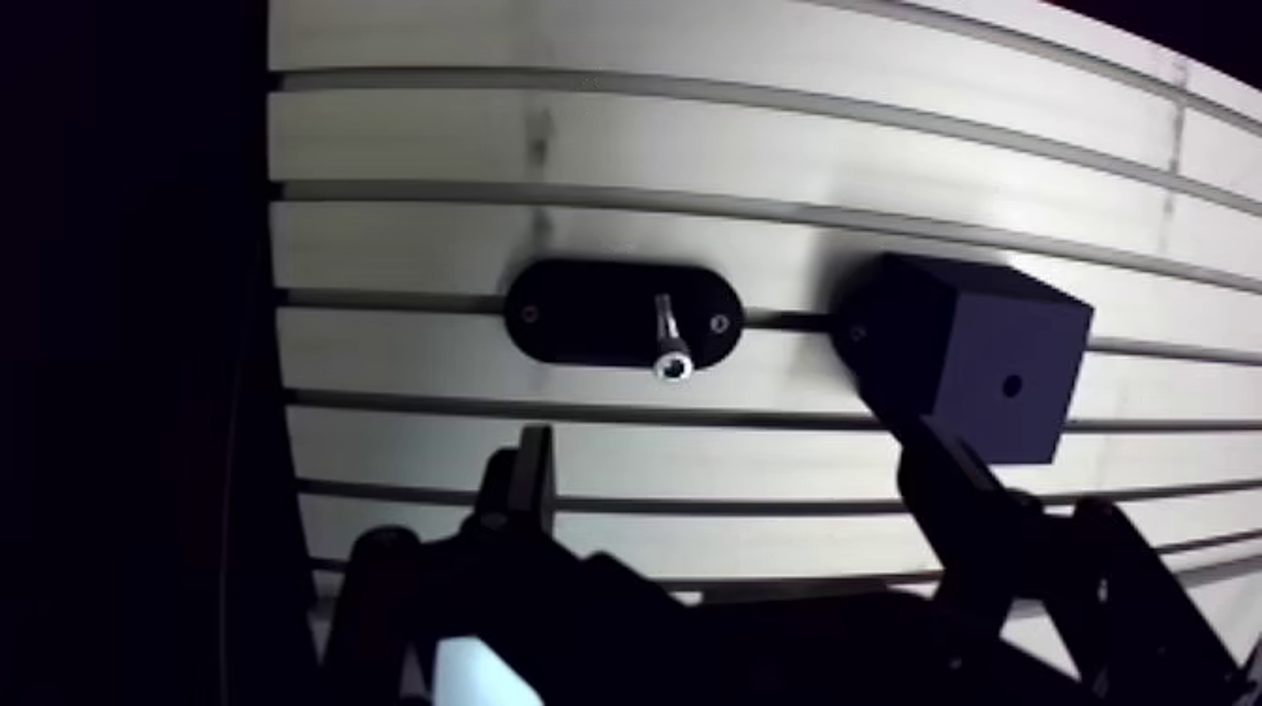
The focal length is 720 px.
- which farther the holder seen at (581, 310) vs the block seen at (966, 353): the holder
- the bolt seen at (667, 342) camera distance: 275 mm
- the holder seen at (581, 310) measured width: 45 mm
